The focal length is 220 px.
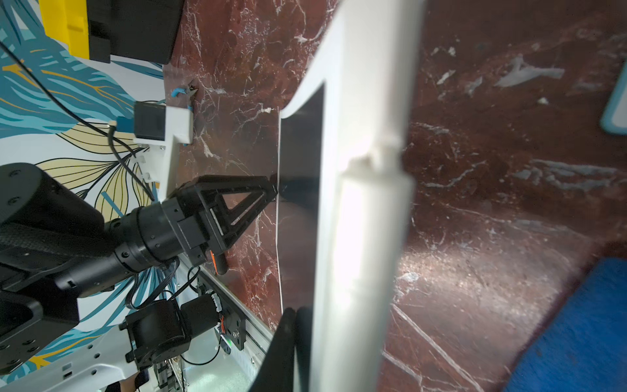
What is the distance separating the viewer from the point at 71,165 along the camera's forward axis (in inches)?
19.33

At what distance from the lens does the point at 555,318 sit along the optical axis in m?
0.12

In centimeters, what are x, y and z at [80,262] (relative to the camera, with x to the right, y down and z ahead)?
(-19.9, 5.7, 19.2)

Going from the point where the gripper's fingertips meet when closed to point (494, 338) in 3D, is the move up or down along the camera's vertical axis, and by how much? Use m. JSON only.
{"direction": "down", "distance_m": 0.039}

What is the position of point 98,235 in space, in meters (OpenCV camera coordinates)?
(-0.183, 0.034, 0.192)

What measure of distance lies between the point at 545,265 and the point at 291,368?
0.15m

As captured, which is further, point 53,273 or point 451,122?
point 53,273

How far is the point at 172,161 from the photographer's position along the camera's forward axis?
0.21 m

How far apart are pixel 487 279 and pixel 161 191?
27.1 centimetres

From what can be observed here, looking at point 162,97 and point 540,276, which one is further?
point 162,97

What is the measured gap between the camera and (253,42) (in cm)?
27.7

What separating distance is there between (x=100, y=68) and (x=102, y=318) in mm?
580

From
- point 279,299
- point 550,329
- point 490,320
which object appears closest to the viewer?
point 550,329

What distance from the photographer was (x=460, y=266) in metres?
0.15

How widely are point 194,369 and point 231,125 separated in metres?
0.71

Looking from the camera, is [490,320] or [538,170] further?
[490,320]

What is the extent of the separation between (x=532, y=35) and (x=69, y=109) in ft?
2.37

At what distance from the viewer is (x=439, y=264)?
0.16 m

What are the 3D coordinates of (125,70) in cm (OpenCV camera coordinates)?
(-44.2, -27.6, 53.1)

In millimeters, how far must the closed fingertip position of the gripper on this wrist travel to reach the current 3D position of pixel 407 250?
115

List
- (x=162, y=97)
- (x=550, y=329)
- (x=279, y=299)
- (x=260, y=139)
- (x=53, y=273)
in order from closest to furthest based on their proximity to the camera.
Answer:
(x=550, y=329), (x=53, y=273), (x=260, y=139), (x=279, y=299), (x=162, y=97)

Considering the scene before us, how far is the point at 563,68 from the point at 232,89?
332mm

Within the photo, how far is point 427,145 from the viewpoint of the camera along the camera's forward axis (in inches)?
6.19

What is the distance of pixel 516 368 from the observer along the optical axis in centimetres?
13.6

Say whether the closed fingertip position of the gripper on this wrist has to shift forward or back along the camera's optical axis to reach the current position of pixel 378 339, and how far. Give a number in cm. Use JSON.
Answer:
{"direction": "back", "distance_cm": 4.4}

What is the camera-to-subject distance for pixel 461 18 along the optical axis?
0.14 m

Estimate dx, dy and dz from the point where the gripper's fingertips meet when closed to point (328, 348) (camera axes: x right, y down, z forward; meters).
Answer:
(0.004, -0.015, -0.041)
